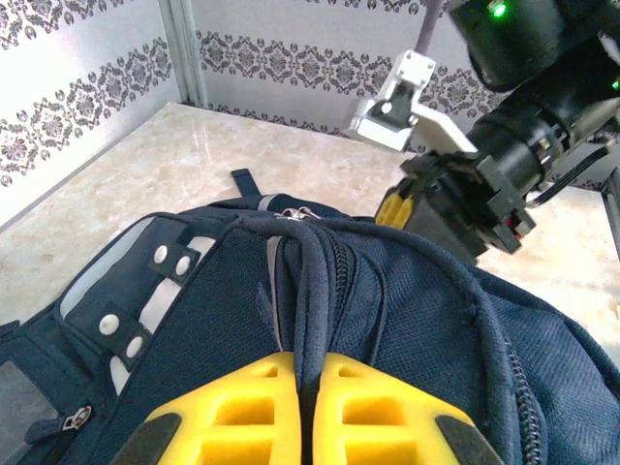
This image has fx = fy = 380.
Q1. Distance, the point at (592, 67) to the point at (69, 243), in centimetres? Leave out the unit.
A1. 50.8

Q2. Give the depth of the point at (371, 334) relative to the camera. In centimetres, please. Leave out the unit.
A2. 10.4

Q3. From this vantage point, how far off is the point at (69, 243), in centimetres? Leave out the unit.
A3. 44.6

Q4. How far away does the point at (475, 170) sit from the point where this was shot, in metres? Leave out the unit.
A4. 0.209

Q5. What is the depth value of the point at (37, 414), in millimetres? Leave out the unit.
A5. 262

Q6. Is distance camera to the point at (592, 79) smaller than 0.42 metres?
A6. yes

